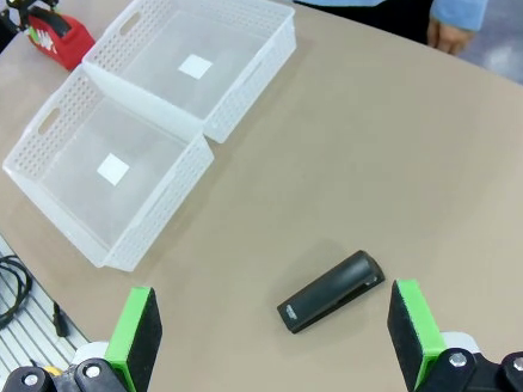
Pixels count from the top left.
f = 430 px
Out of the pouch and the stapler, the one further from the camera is the pouch.
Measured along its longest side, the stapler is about 11.5 cm.
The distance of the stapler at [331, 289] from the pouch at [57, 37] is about 63.9 cm.
